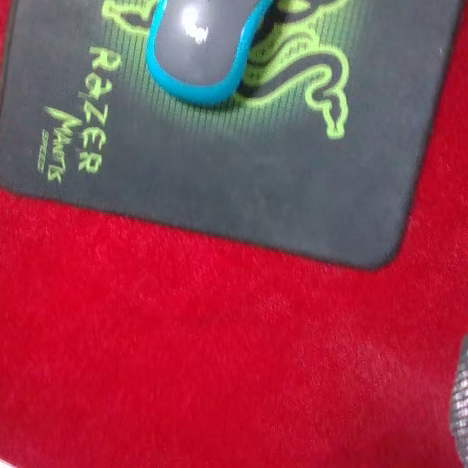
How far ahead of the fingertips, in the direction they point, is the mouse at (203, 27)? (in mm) Approx. 228 millimeters.
